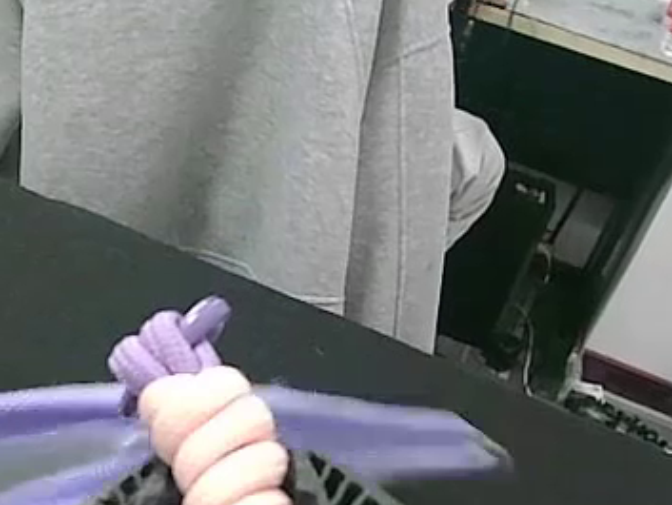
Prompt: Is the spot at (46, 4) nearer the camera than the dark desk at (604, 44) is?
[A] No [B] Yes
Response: B

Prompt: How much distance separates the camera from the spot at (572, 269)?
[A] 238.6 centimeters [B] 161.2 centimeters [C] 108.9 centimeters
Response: B

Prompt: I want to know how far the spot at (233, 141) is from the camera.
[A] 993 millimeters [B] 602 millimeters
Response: B

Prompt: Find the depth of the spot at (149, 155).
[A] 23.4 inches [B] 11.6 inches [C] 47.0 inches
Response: A

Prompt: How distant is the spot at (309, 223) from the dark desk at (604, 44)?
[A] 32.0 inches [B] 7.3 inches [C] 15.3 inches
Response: A

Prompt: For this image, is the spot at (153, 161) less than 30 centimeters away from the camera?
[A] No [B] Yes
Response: A

